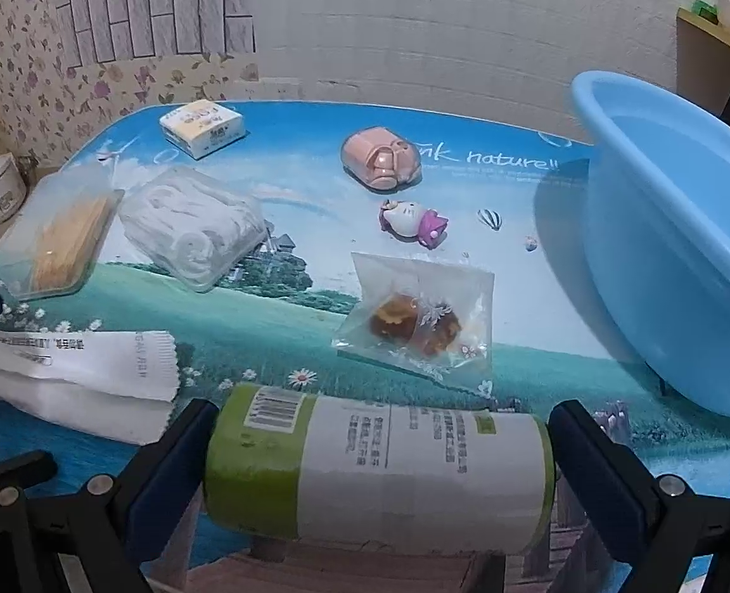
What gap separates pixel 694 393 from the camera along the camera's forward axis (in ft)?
0.426

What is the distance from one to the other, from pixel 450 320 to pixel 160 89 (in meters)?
1.045

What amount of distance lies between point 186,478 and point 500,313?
0.496 feet

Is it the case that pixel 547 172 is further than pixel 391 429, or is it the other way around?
pixel 547 172

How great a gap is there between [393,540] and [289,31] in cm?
88.7

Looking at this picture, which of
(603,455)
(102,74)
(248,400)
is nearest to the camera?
(603,455)

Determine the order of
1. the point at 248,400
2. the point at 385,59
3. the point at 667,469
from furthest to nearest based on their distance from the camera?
the point at 385,59, the point at 667,469, the point at 248,400

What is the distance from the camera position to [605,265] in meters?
0.163

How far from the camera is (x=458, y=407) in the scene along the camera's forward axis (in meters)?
0.149

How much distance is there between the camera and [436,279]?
0.167m

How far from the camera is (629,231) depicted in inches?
5.22

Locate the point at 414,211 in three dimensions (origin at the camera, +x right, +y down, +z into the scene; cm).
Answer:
(2.5, -4.3, 19.4)

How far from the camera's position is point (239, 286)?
0.183m

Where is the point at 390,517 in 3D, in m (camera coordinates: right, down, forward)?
(0.005, 0.049, 0.076)

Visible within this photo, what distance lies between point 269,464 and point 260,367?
79 mm

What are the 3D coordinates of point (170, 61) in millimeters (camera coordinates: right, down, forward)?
(-497, -582, 755)

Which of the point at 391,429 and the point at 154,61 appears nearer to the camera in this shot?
the point at 391,429

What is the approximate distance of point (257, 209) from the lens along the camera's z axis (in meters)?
0.195

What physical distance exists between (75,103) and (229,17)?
64.6cm

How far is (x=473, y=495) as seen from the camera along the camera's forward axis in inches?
3.20

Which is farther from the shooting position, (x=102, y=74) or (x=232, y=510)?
(x=102, y=74)

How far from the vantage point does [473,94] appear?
736 millimetres

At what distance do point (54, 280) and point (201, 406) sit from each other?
0.508 feet
